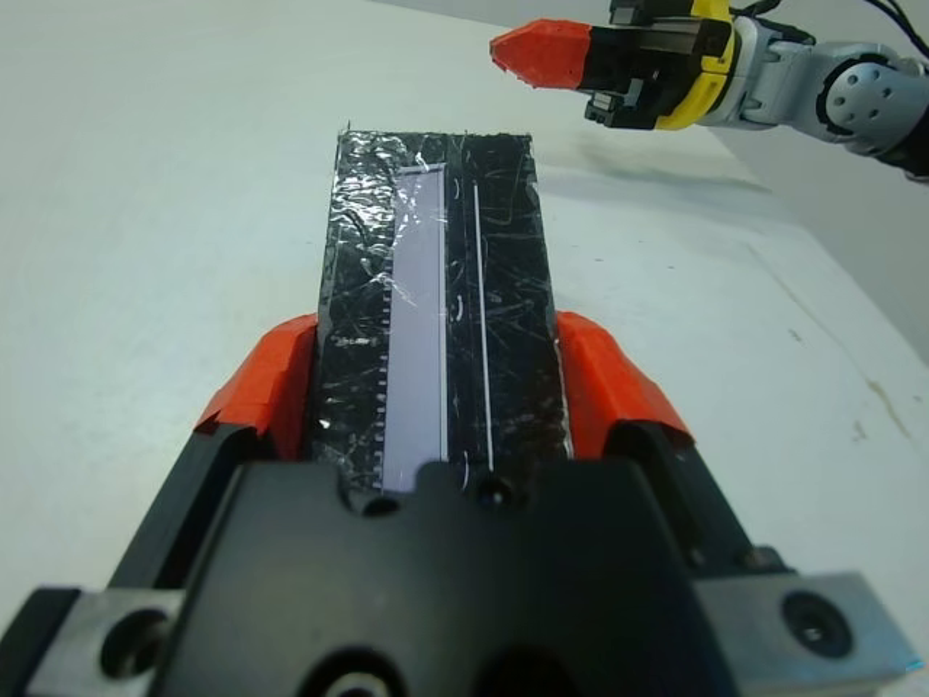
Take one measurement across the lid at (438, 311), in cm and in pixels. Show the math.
Physical size ≈ 6.2 cm
Opposite edges: (320, 311), (555, 311)
Size in the image = 555 - 320 = 235 px
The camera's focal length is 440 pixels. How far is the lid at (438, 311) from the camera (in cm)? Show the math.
Depth = focal length · physical size / size in the image = 440 · 6.2 / 235 = 11.6 cm
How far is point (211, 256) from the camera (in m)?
0.166
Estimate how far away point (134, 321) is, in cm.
13.8
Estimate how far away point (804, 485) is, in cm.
13.0
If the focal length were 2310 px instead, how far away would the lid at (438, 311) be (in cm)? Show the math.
Depth = focal length · physical size / size in the image = 2310 · 6.2 / 235 = 60.9 cm
